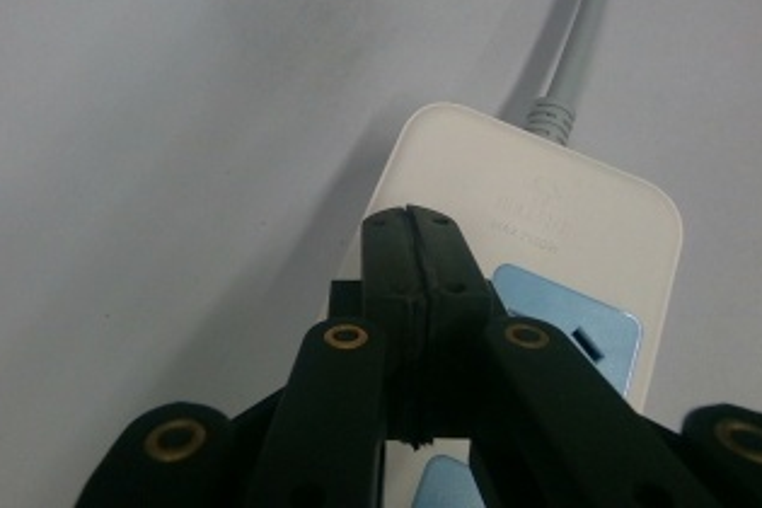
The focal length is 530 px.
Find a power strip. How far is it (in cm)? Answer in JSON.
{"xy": [572, 226], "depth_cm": 12.0}
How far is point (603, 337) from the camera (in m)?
0.113
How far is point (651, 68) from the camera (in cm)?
16.7
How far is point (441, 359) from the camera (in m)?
0.079
